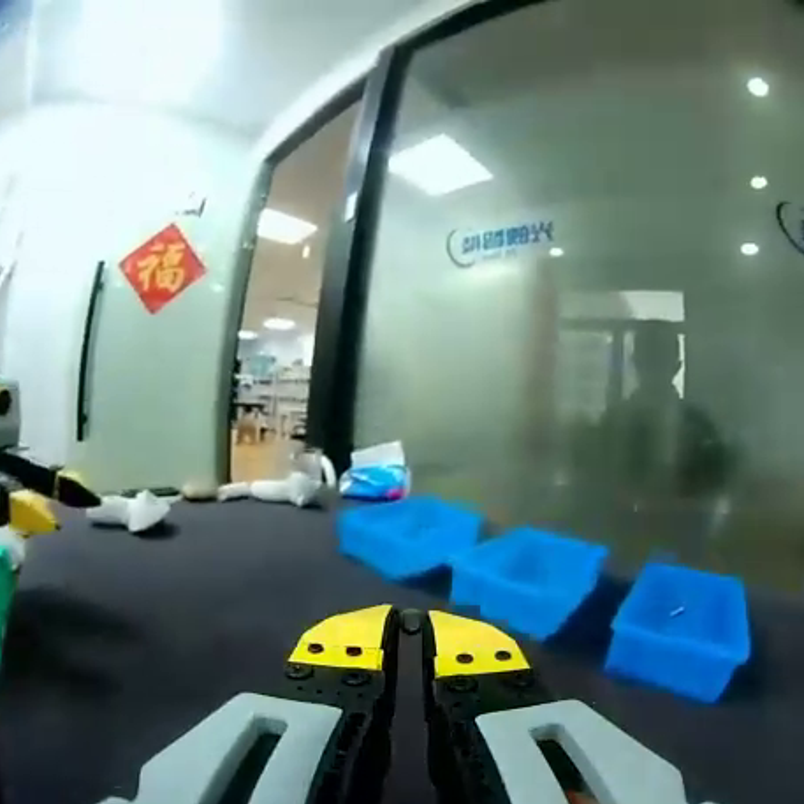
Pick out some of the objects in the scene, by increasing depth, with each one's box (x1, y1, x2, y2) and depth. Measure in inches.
- blue plastic bin: [605, 563, 749, 702]; 10.5 in
- blue plastic bin: [450, 528, 609, 640]; 16.3 in
- blue plastic bin: [338, 496, 482, 581]; 21.2 in

